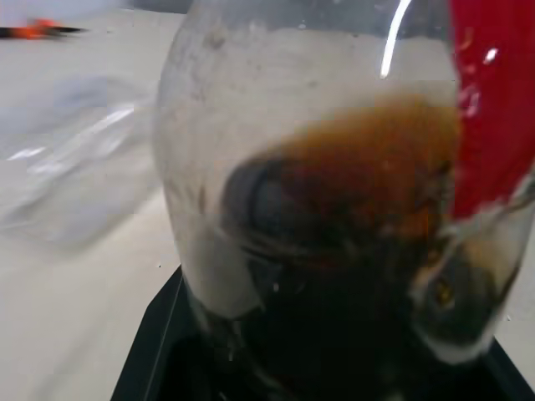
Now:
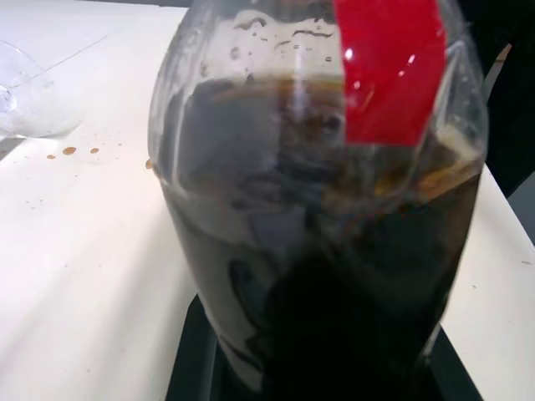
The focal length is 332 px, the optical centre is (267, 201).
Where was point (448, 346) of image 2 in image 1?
on the gripper
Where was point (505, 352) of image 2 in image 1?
out of view
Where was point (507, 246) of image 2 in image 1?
out of view
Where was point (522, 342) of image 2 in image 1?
out of view
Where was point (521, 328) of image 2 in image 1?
out of view
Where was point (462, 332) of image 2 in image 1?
out of view
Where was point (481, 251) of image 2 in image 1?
out of view
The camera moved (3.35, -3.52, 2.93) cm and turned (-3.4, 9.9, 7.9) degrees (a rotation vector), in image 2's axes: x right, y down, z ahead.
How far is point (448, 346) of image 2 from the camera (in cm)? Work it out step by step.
In image 1: it moves with the camera, so can't triangulate
Depth by eye ≈ 7.0 cm
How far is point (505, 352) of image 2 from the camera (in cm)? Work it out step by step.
In image 1: out of view, so can't triangulate
Depth by eye ≈ 13.8 cm
